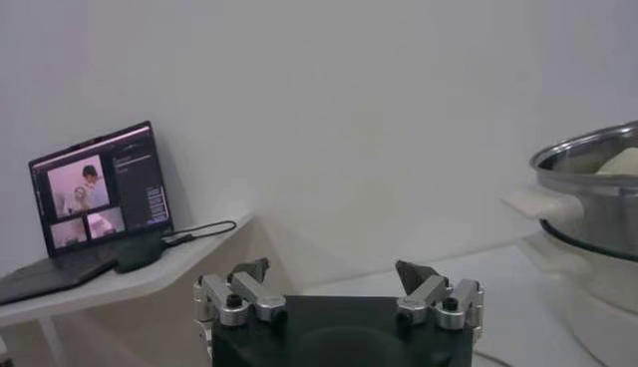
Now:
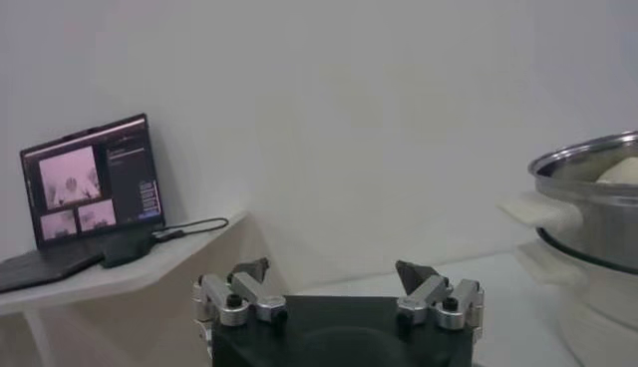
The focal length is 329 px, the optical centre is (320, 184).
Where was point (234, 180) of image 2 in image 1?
[240, 182]
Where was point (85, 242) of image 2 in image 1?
[96, 249]
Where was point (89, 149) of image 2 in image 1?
[96, 157]
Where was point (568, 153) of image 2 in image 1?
[568, 145]
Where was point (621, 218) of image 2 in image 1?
[620, 208]
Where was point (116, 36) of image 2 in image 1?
[118, 45]
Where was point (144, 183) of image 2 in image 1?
[151, 190]
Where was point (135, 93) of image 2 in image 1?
[139, 101]
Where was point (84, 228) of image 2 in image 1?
[94, 236]
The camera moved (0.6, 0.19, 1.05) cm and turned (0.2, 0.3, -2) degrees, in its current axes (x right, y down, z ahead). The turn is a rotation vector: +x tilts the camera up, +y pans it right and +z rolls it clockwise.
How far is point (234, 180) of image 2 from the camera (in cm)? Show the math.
In image 1: (240, 182)
Lens distortion: small
Without the rotation = (240, 182) rotated by (-0.2, -0.3, 2) degrees = (238, 180)
Shift in x = 238 − 234 = 4 px, too small to triangulate
Depth by eye ≈ 71.8 cm
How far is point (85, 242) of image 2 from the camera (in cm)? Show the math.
In image 1: (96, 249)
Lens distortion: small
Without the rotation = (96, 249) rotated by (-0.2, -0.3, 2) degrees = (91, 243)
Shift in x = 91 − 85 = 6 px, too small to triangulate
Depth by eye ≈ 69.8 cm
